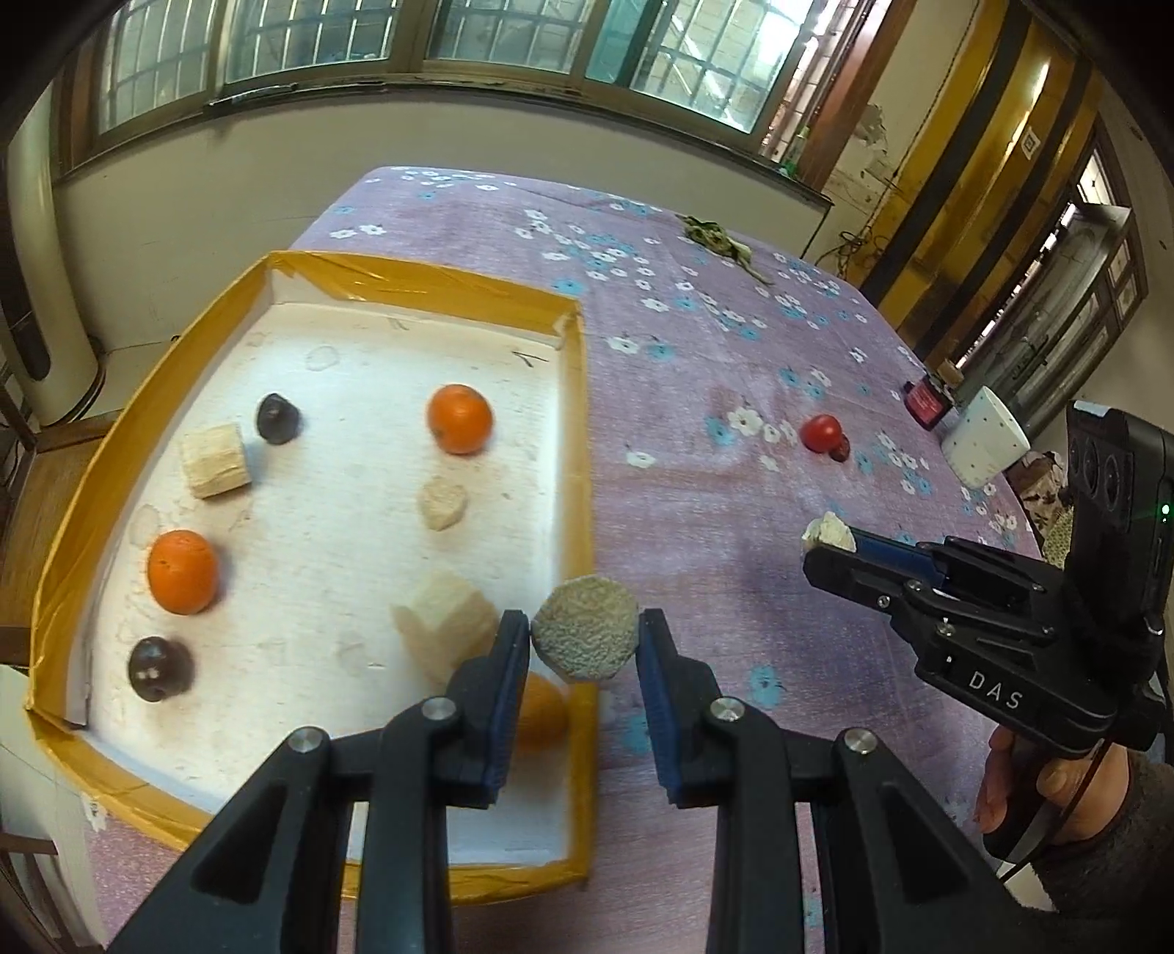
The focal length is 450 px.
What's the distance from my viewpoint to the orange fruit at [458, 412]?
20.5 centimetres
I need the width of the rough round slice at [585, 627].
2.6 centimetres
